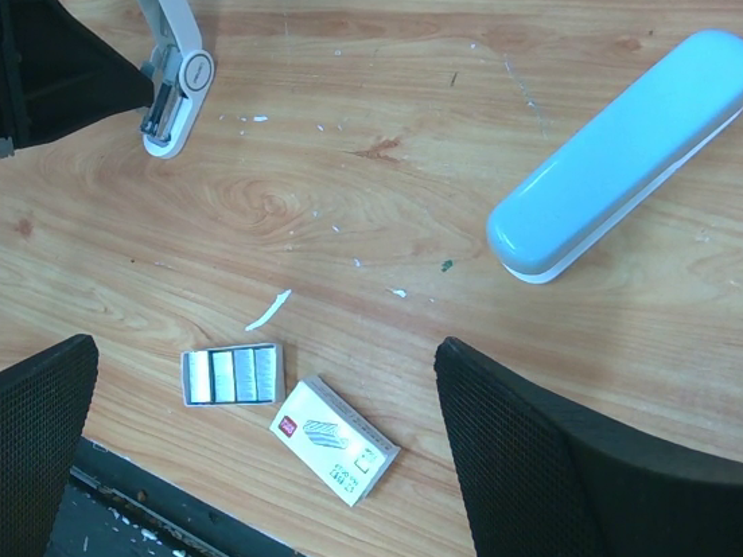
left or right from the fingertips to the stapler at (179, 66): left
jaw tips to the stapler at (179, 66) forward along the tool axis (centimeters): 21.3
